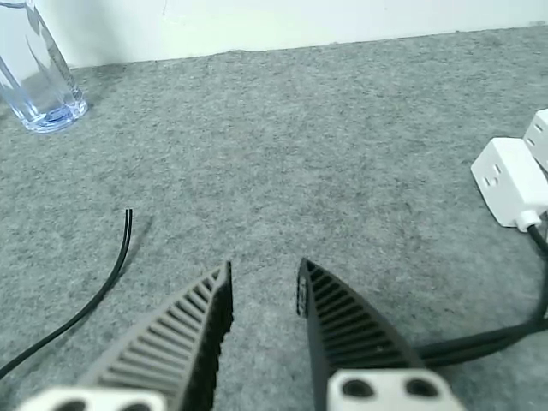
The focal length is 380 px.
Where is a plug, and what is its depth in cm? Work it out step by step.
Position in the image: (510, 180)
Endpoints: (489, 142), (534, 224)
Apparent span = sqrt((534 - 489)^2 + (224 - 142)^2) = 94 px
True span: about 5.6 cm
Depth = focal length * true span / apparent span = 380 * 5.6 / 94 = 22.6 cm
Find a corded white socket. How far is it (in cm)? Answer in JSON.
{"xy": [535, 139], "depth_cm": 26.1}
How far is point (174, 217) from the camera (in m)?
0.267
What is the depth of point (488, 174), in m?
0.237
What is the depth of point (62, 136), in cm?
35.3
